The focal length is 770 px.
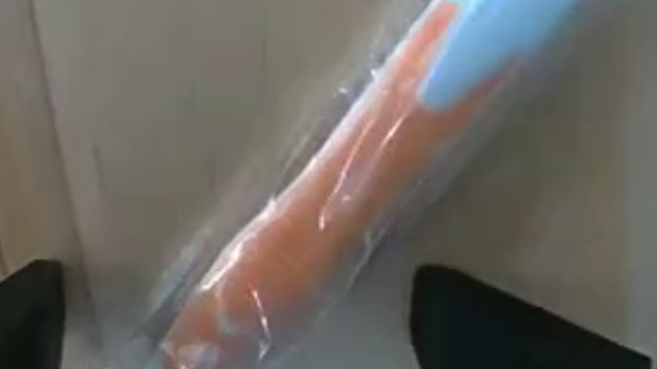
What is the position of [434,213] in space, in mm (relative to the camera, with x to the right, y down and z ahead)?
(14, 4, 113)

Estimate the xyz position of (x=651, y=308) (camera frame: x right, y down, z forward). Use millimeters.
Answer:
(45, 18, 123)

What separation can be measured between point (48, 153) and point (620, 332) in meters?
0.086

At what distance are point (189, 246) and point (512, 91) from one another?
49mm

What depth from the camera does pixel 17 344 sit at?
80 mm

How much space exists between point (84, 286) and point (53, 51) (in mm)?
33

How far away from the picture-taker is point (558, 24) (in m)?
0.106

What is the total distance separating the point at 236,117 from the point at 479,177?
3.5cm

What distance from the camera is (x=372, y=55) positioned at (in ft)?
0.349

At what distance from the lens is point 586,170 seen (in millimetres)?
116

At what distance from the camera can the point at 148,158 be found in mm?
104

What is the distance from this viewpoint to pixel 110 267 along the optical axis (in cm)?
10.6

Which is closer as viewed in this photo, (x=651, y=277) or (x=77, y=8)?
(x=77, y=8)

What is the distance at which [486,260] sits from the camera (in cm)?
11.6

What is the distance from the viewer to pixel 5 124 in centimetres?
9.9

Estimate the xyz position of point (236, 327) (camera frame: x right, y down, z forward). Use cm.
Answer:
(-1.3, 2.0, 10.7)

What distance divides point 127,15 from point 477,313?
0.186ft

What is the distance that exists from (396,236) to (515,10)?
0.110 feet

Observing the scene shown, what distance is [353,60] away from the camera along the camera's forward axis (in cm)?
10.6
